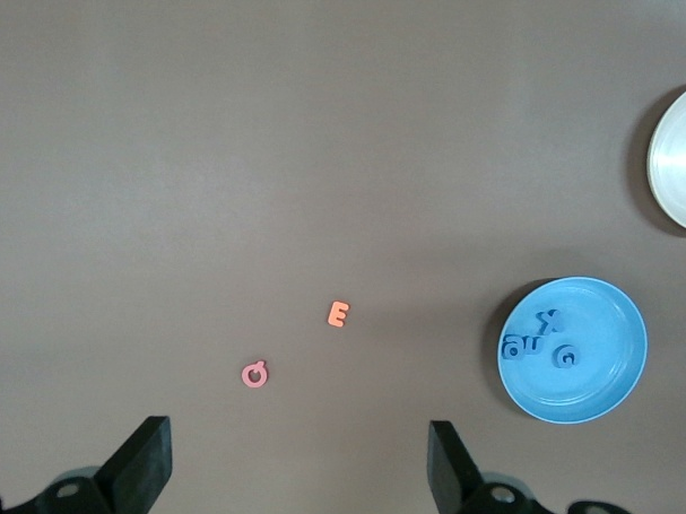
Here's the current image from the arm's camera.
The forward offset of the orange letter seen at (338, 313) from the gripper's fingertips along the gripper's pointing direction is 16 in.
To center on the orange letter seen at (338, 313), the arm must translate right.
